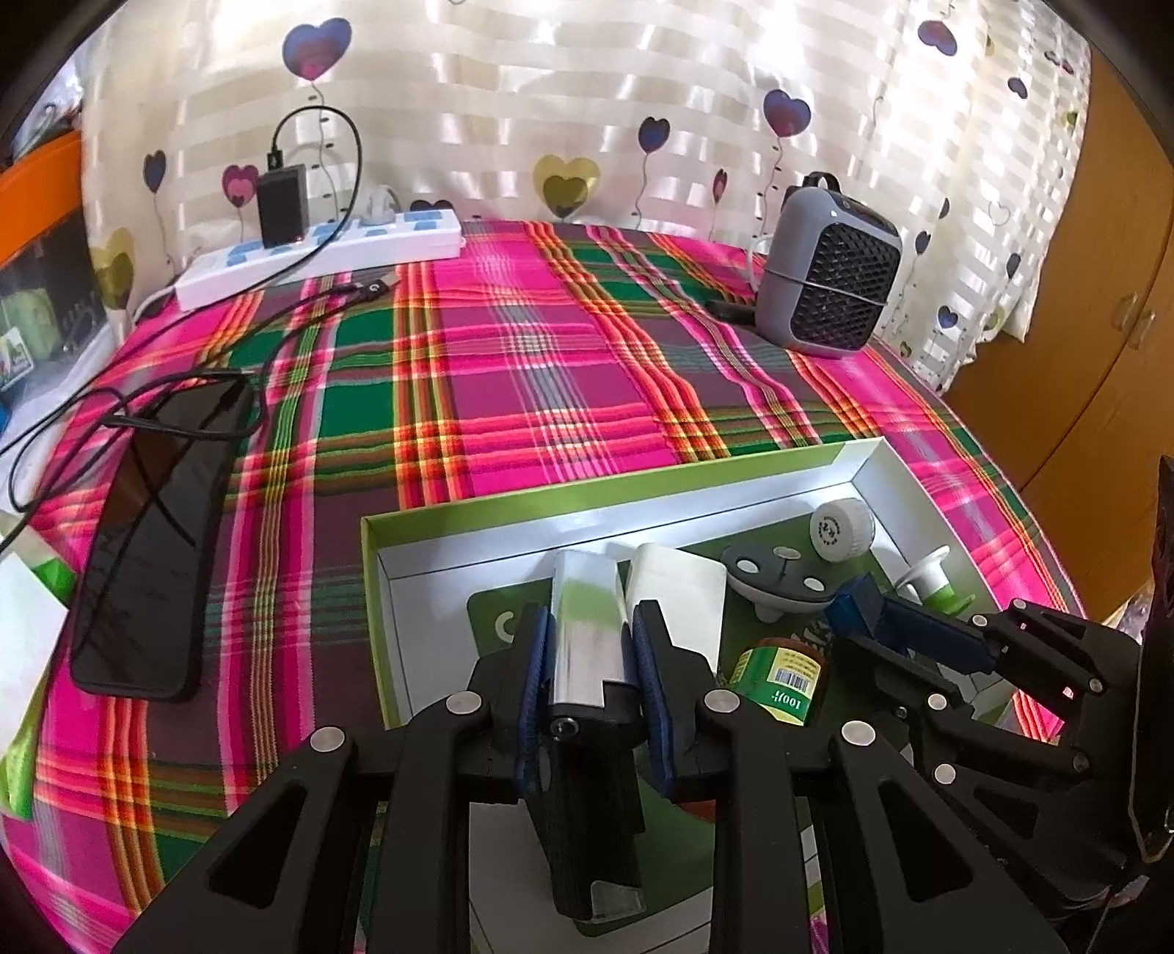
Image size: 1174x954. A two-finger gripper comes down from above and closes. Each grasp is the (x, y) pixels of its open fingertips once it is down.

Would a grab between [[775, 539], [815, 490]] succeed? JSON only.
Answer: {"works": false, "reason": "slips"}

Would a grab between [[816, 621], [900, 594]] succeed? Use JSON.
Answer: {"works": false, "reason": "misses"}

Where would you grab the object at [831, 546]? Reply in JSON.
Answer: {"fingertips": [[794, 524], [865, 555]]}

